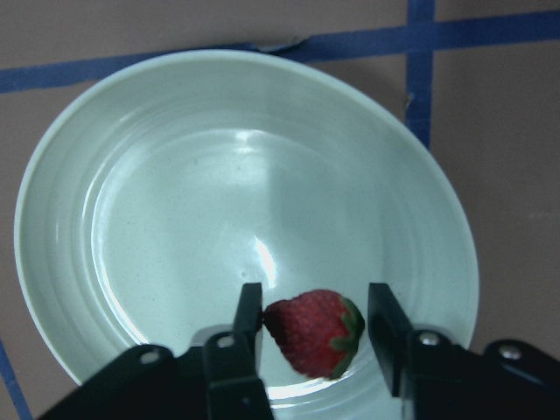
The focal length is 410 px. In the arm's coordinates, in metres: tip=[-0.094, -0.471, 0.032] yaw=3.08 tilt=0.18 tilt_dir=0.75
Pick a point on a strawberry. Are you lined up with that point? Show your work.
Strawberry: pixel (316, 327)
Spot straight below the gripper: (316, 307)
Error right in the image ≈ 0.002 m
Error up in the image ≈ 0.005 m (measured parallel to the ground, though from here the point appears below the landing spot)
Image right, in the arm's axes = (cos(yaw), sin(yaw)) = (cos(3.08), sin(3.08)) = (-0.998, 0.062)
Image up, in the arm's axes = (-sin(yaw), cos(yaw)) = (-0.062, -0.998)
Move = error right × image right + error up × image up = 0.002 × (-0.998, 0.062) + 0.005 × (-0.062, -0.998) = (-0.002, -0.005) m
Goal = tip + move = (-0.094, -0.471) + (-0.002, -0.005) = (-0.096, -0.476) m
Distance to move = √((-0.002)² + (-0.005)²) = 0.005 m
Lined up (within 0.02 m)? 0.005 < 0.02, so yes
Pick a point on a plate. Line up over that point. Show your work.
Plate: pixel (205, 172)
Spot straight below the gripper: (316, 307)
Error right in the image ≈ -0.050 m
Error up in the image ≈ 0.047 m
Image right, in the arm's axes = (cos(yaw), sin(yaw)) = (cos(3.08), sin(3.08)) = (-0.998, 0.062)
Image up, in the arm's axes = (-sin(yaw), cos(yaw)) = (-0.062, -0.998)
Move = error right × image right + error up × image up = -0.050 × (-0.998, 0.062) + 0.047 × (-0.062, -0.998) = (0.047, -0.050) m
Goal = tip + move = (-0.094, -0.471) + (0.047, -0.050) = (-0.047, -0.521) m
Distance to move = √(0.047² + (-0.050)²) = 0.069 m
Already lined up (within 0.02 m)? 0.069 ≥ 0.02, so no
